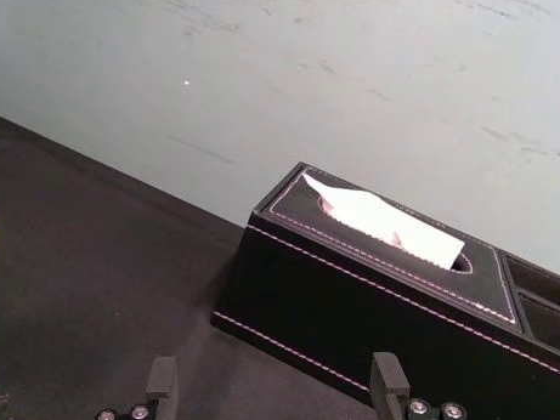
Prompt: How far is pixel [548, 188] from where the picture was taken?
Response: 62.9 cm

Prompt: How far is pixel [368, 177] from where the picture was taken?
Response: 68.4 cm

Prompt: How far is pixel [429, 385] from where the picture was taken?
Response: 30.0 cm

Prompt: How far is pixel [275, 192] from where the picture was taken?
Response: 32.9 cm

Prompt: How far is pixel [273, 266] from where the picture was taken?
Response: 30.3 cm

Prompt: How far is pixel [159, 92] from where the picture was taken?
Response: 72.6 cm

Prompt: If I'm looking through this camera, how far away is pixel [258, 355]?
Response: 32.5 cm

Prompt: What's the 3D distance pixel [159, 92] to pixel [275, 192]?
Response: 46.8 cm

